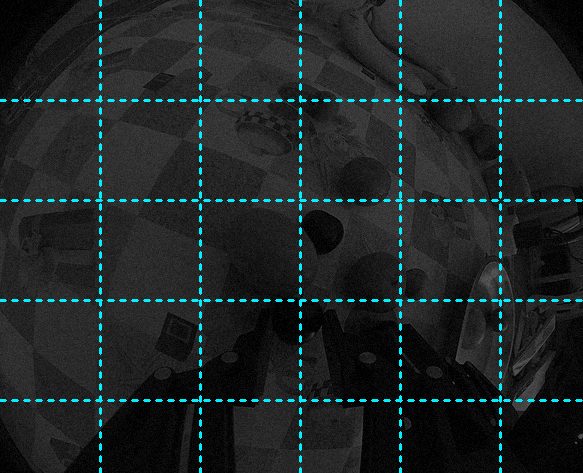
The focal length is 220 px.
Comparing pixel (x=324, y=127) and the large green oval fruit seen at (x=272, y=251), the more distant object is pixel (x=324, y=127).
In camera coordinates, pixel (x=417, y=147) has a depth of 20.7 cm.
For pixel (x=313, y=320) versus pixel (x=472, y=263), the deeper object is pixel (x=472, y=263).
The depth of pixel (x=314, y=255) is 11.2 cm.
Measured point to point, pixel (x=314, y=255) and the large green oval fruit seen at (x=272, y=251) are 2.3 cm apart.
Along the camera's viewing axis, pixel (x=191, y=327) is 11.2 cm out.
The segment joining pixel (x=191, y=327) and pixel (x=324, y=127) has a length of 17.8 cm.
